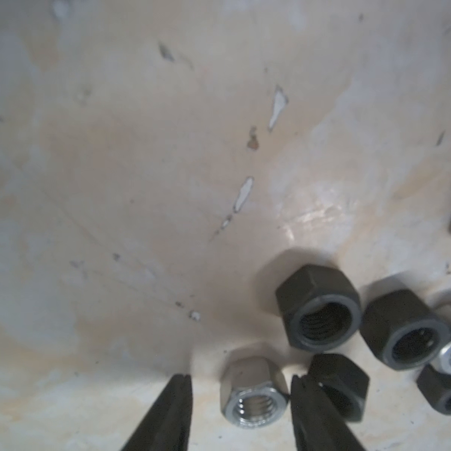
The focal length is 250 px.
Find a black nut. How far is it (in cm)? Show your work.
Pixel: (319, 299)
Opposite edges: (308, 264), (332, 348)
Apparent size = sqrt((332 - 308)**2 + (348 - 264)**2) = 87 px
True size ~ 2.6 cm
Distance = focal length * true size / apparent size = 250 * 2.6 / 87 = 7.5 cm
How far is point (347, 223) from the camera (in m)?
0.076
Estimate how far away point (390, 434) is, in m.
0.135
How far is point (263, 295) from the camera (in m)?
0.085
